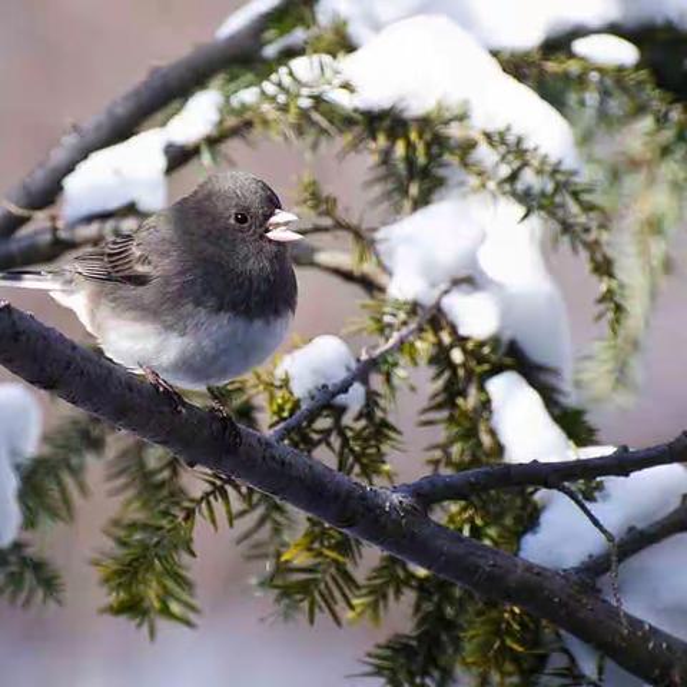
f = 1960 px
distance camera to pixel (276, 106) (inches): 27.4
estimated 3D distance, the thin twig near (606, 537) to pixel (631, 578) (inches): 2.2
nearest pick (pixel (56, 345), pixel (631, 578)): pixel (56, 345)
